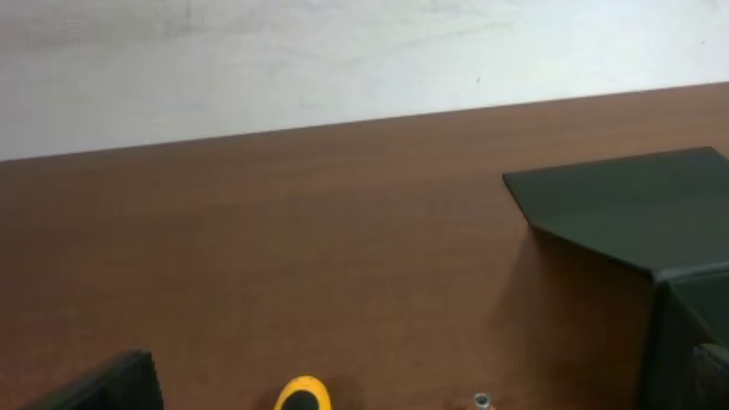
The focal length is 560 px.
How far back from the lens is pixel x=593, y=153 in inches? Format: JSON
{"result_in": 19.7}
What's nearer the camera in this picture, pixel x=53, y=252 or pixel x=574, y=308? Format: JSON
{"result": "pixel x=574, y=308"}
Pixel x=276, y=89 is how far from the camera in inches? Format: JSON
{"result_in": 23.5}
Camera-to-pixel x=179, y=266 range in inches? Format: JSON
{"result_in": 16.8}
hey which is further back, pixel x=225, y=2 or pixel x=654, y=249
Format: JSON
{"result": "pixel x=225, y=2"}
